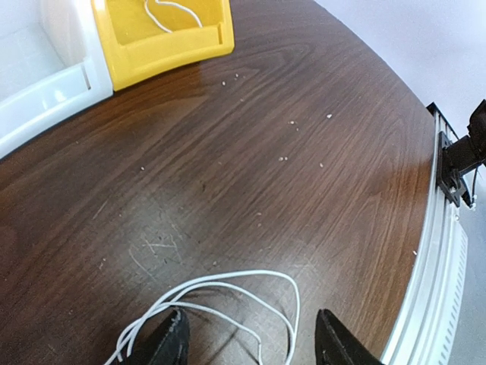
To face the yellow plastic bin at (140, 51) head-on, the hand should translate 7.7 cm to the left and 11.3 cm up.
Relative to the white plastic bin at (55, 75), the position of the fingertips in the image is lower.
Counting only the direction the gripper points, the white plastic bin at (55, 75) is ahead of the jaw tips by 6.6 cm.
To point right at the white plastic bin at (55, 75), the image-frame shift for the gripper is up.
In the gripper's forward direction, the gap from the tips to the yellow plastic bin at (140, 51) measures 11.0 cm.
